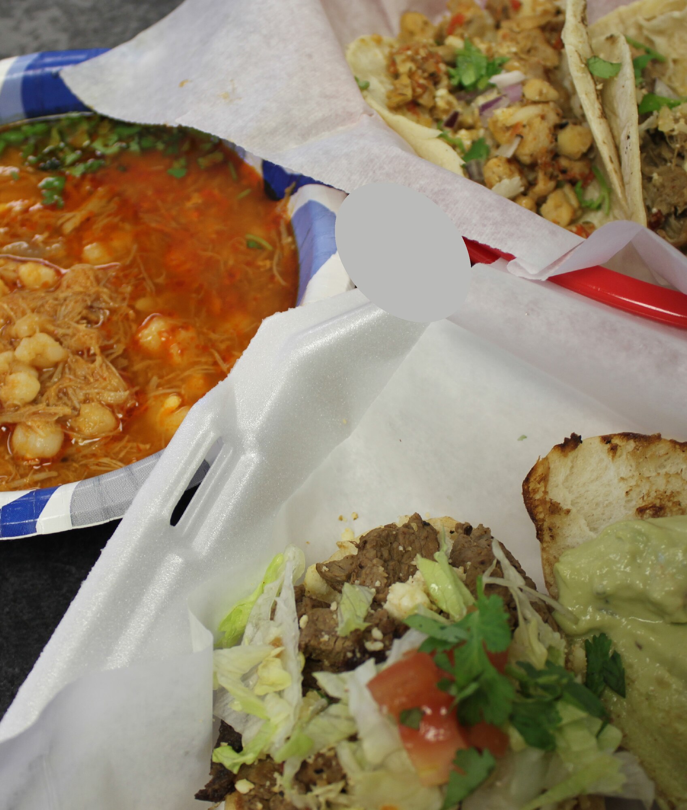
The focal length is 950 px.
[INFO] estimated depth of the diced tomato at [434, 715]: 244 mm
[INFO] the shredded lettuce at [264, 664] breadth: 25 mm
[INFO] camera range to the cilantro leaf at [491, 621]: 248 mm
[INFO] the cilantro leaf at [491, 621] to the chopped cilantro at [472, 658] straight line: 11 mm
